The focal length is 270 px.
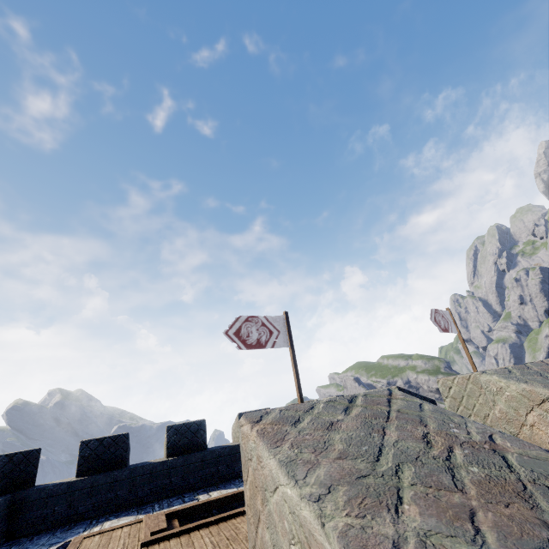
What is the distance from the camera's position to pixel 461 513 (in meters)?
0.98

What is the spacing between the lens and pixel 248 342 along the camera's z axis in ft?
36.4

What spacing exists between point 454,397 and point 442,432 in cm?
550

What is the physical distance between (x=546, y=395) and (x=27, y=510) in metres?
11.5

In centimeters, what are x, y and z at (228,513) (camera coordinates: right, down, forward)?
(-101, 526, 604)

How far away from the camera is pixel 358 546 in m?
0.85

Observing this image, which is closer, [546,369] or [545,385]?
[545,385]

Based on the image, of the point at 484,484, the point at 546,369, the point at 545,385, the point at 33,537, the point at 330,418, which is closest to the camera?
the point at 484,484

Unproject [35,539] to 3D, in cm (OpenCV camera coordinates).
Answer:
(-589, 654, 677)

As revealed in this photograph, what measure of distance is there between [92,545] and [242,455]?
7192 mm

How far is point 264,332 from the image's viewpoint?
11.6m

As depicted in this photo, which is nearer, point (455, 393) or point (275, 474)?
point (275, 474)

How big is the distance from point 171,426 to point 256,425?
9722mm

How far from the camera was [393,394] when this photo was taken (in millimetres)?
2156

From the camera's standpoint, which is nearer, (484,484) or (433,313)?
(484,484)

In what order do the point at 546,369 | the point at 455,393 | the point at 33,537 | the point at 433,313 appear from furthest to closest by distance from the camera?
the point at 433,313 > the point at 33,537 > the point at 455,393 > the point at 546,369

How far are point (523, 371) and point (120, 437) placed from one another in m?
10.6

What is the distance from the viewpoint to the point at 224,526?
562 centimetres

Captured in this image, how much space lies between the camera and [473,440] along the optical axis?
1.48 metres

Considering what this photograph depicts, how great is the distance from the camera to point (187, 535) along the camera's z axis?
18.0ft

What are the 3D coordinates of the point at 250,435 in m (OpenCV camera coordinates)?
(-0.14, 0.92, 1.58)

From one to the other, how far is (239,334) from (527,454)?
402 inches

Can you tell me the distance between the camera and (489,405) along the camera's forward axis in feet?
17.3
